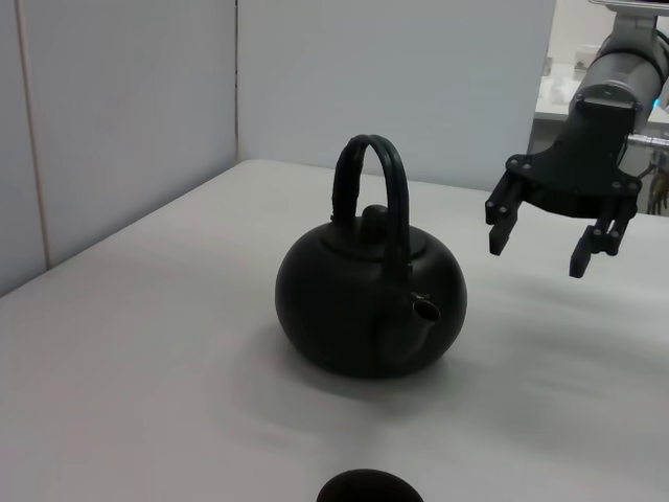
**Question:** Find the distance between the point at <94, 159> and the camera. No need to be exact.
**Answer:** 604 mm

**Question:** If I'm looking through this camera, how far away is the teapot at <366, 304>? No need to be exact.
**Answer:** 390 mm

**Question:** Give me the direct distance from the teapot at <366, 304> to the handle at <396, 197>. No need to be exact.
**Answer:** 69 mm

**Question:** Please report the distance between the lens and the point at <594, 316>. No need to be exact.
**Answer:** 535 mm

